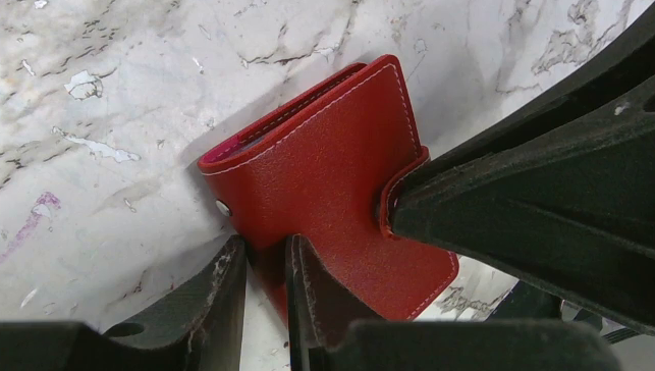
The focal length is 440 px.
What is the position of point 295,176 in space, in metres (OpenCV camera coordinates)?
(-0.010, -0.003, 0.140)

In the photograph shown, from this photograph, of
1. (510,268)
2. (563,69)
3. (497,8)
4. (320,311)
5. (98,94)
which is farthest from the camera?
(563,69)

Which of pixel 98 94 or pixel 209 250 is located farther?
pixel 209 250

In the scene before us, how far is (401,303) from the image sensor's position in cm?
18.1

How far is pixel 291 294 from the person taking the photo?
0.329 ft

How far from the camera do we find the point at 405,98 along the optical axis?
15.9 cm

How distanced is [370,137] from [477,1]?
0.096 m

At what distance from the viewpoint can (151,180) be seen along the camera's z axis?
12.8 cm

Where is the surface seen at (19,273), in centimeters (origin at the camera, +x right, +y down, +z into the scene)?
(-8.2, 2.4, 11.0)

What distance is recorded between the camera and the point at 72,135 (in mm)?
112

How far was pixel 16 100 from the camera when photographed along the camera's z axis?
103 mm

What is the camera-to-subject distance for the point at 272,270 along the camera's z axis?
14.6 cm

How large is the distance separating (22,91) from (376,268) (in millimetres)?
127

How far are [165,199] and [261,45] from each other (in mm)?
58

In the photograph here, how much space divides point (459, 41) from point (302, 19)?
8.4 cm

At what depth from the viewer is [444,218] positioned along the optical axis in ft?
0.471

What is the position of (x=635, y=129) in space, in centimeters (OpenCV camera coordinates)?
(6.9, -1.2, 10.5)

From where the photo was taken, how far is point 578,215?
126mm

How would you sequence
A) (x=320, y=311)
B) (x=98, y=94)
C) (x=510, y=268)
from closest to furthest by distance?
1. (x=320, y=311)
2. (x=98, y=94)
3. (x=510, y=268)

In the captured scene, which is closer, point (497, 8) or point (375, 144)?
point (375, 144)

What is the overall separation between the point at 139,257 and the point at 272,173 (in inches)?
1.89

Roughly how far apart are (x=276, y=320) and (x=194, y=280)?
0.075 meters
